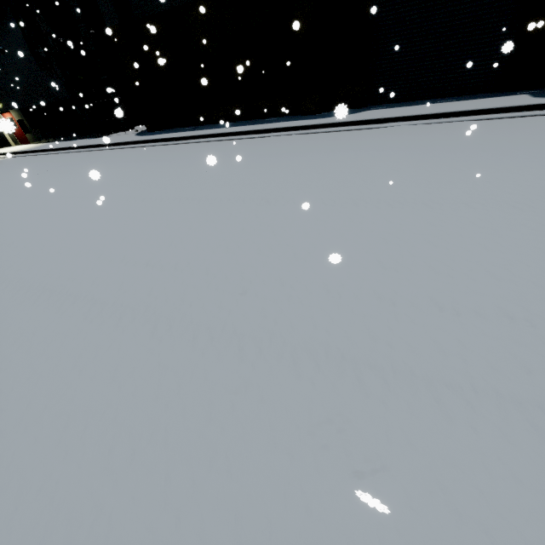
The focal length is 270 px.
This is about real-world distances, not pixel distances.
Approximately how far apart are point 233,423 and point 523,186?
6.33 meters

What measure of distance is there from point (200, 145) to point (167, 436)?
42.1 feet

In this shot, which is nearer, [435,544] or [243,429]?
[435,544]

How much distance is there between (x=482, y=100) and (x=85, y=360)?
14.1m

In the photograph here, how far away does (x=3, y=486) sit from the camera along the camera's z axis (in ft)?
7.52

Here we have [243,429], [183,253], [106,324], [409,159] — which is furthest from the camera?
[409,159]

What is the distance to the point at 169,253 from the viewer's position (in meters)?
5.02

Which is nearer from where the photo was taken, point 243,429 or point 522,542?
point 522,542

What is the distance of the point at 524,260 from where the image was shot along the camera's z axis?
3.49 meters

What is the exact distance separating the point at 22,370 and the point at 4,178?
1560cm

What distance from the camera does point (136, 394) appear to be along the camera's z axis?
2.79m

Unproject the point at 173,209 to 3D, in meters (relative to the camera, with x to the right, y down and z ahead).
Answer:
(-2.44, -1.54, 6.71)

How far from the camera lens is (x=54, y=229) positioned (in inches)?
271

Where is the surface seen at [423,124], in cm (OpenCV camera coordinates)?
(527, -515, 949)

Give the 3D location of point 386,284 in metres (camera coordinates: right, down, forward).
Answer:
(1.47, 0.16, 3.51)

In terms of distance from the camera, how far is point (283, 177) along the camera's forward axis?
24.2 ft

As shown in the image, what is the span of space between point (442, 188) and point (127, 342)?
242 inches

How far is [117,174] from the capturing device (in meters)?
10.6

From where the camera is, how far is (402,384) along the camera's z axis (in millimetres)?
2467

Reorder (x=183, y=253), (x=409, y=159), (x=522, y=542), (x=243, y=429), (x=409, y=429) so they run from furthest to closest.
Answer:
(x=409, y=159), (x=183, y=253), (x=243, y=429), (x=409, y=429), (x=522, y=542)

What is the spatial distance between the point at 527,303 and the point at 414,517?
2534 mm

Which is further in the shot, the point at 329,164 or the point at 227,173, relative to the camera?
the point at 227,173

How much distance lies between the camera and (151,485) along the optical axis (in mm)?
2141
